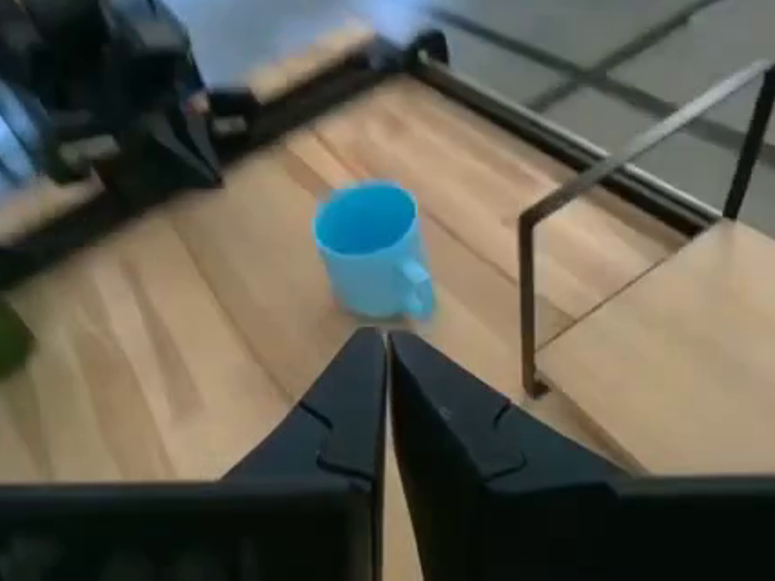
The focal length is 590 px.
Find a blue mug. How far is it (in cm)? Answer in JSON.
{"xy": [367, 233], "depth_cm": 52.9}
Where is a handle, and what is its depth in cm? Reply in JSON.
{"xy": [420, 298], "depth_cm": 46.8}
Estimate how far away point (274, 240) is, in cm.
61.6
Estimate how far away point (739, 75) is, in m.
0.367
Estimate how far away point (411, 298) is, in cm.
47.8
